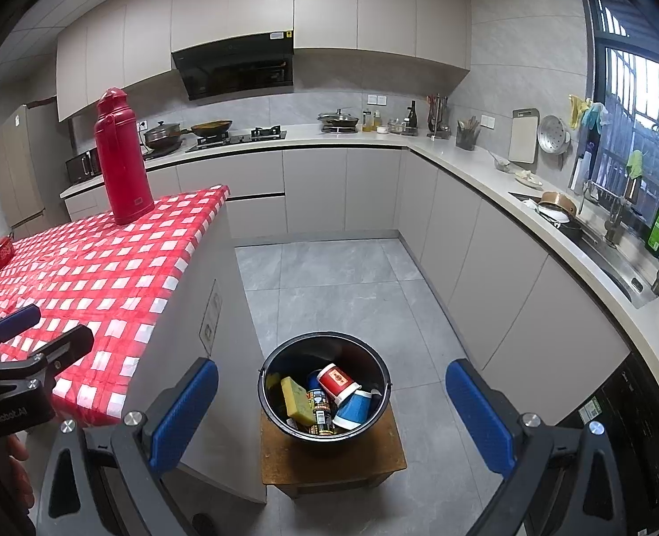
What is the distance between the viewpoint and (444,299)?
1.47 m

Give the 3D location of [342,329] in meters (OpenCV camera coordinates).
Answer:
(0.068, 0.330, 1.425)

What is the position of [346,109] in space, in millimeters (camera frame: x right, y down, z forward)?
(138, -1342, 2015)

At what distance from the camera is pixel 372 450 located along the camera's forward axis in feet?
1.81

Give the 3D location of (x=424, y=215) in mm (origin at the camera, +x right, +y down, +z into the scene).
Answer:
(601, -336, 1638)

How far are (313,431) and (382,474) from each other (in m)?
0.25

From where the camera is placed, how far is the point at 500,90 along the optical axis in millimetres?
1269

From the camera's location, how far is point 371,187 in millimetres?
1904

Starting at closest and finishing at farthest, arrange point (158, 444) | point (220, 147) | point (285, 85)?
point (158, 444) → point (220, 147) → point (285, 85)

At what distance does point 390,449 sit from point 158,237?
73.8 cm

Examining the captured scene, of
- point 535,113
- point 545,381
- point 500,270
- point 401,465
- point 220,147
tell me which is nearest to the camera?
point 401,465

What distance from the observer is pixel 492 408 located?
7.0 centimetres

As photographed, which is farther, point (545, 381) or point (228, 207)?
point (228, 207)

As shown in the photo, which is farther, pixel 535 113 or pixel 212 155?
pixel 212 155

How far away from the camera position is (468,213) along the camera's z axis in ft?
3.74

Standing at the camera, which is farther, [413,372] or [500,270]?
[413,372]

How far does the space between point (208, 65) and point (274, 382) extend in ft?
7.04

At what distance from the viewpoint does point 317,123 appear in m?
2.07

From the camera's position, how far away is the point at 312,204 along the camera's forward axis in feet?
6.39

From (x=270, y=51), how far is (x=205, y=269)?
1.79 m

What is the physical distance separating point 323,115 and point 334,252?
3.552 feet

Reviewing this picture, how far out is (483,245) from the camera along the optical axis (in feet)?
3.46

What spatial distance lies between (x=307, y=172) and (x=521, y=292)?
4.900ft
